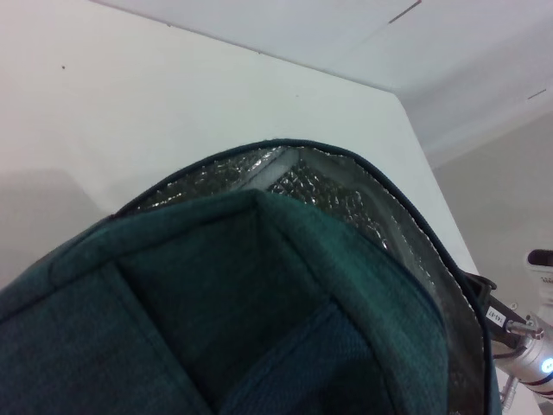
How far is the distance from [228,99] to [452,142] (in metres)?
0.943

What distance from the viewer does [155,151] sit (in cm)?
41.3

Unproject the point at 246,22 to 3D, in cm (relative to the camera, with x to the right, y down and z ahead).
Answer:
(-2.4, -19.0, 53.3)

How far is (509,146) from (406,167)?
2.450ft

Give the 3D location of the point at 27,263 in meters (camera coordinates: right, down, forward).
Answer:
(-0.138, 0.030, 0.301)

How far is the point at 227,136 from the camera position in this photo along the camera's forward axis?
0.494 metres

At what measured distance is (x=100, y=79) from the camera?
0.401m

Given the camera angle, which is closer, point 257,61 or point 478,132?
point 257,61

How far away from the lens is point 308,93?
0.656 m

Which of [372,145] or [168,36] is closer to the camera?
[168,36]

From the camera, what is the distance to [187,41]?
0.507 m

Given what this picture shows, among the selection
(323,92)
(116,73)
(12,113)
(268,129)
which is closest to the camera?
(12,113)

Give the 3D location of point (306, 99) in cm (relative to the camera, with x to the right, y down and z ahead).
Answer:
(4.3, -13.5, 64.5)

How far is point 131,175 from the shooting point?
385 mm

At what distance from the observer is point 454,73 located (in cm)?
86.7

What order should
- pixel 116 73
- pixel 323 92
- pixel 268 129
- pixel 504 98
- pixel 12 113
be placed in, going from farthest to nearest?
pixel 504 98 → pixel 323 92 → pixel 268 129 → pixel 116 73 → pixel 12 113

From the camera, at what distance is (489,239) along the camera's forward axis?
147.7cm

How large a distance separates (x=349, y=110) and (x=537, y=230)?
0.921 m

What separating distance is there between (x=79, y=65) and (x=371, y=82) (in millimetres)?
510

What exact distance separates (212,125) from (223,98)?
45 millimetres

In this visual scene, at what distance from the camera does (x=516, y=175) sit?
1.416 m

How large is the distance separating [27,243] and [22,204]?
0.025 meters

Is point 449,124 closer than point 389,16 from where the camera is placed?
No
